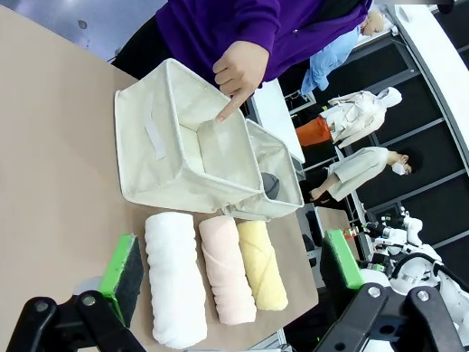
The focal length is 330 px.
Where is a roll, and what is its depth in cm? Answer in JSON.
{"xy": [224, 262], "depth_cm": 59.5}
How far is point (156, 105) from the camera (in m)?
0.528
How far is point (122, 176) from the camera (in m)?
0.523
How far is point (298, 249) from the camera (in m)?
1.131
